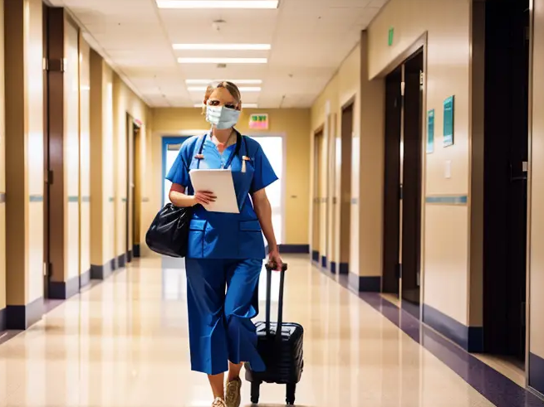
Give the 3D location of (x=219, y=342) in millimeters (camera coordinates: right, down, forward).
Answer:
(-217, 579, 2960)

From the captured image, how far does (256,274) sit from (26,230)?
120 inches

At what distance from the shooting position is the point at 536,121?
3512 mm

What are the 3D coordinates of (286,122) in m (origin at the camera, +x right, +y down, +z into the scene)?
(0.31, -1.70, 14.96)

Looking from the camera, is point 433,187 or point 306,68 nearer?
point 433,187

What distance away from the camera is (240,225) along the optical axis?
9.67ft

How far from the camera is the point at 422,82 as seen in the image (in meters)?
5.88

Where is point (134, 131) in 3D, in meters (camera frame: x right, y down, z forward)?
(-2.57, -1.35, 13.32)

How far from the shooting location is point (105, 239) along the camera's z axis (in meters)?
9.32

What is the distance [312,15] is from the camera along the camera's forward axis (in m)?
7.30

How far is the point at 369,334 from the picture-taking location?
5229mm

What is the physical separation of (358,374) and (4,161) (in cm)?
308

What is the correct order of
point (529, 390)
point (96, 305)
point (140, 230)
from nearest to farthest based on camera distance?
point (529, 390), point (96, 305), point (140, 230)

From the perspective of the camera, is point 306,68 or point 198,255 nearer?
point 198,255

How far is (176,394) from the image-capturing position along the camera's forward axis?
3.50 m

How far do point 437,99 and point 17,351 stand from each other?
11.3ft

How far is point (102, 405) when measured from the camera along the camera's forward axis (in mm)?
3286

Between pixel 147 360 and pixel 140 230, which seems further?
pixel 140 230

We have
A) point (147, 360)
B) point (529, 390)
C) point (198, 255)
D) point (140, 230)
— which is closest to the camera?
point (198, 255)

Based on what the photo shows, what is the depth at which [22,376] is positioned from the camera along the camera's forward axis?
150 inches

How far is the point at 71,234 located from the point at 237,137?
4846 mm

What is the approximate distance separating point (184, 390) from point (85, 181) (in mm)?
5213

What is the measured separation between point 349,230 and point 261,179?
692 centimetres
